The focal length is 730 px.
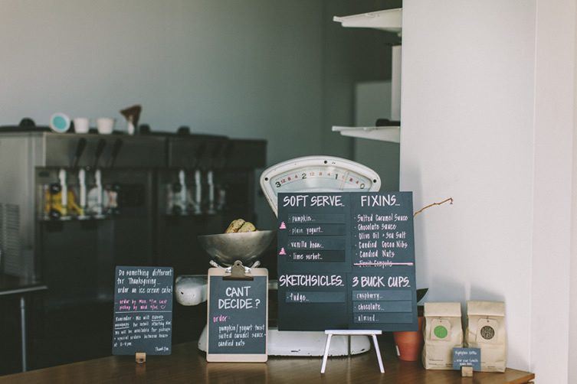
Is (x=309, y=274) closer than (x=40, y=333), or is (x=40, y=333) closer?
(x=309, y=274)

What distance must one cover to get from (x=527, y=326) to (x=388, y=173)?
3.27 m

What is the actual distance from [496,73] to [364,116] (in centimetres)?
411

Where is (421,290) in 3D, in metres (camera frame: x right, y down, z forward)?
(0.41, 0.30, 2.22)

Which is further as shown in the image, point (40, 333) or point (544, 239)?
point (40, 333)

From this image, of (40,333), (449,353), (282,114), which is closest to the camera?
(449,353)

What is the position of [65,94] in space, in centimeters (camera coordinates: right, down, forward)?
(-143, -63, 466)

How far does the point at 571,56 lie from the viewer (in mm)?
2078

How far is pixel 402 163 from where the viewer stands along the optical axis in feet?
7.85

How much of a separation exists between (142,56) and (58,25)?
65cm

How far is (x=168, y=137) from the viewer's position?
4.38m

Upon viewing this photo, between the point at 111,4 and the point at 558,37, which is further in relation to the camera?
the point at 111,4

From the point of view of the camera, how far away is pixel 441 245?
2270mm

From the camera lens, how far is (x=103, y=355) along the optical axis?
12.6ft

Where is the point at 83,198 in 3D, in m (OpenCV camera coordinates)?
(-1.14, 0.04, 4.02)

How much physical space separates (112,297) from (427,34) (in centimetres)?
264

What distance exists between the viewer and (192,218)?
4578 mm

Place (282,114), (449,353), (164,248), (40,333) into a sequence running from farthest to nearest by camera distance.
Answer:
(282,114) > (164,248) > (40,333) > (449,353)

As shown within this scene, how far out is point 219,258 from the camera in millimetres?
2135

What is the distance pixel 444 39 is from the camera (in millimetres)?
2264

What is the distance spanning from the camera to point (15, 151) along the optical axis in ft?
12.4

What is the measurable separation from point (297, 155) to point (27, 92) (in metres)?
2.58

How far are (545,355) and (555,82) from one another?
0.79 meters
